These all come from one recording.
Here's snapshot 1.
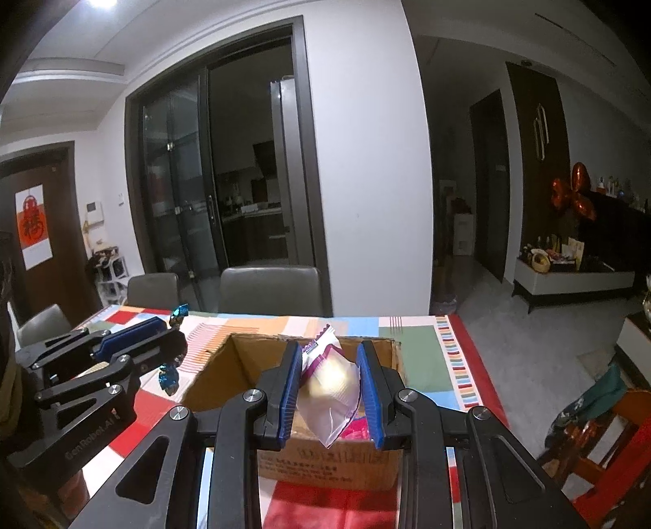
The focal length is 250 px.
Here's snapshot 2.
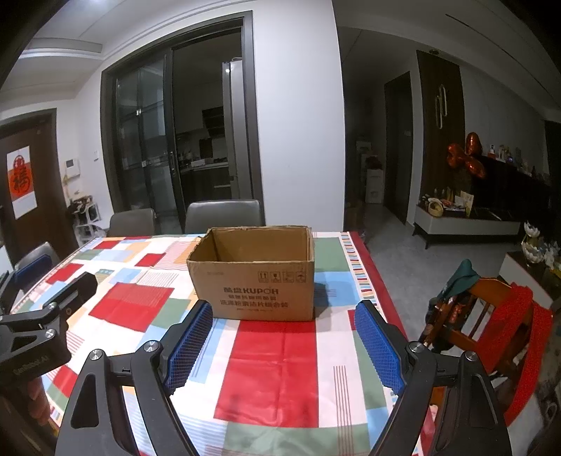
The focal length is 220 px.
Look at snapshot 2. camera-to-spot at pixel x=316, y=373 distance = 31cm
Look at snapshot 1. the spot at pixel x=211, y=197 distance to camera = 146cm
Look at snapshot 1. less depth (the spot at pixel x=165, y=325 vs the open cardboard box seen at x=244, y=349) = the spot at pixel x=165, y=325
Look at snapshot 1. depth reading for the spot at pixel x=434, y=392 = 37cm
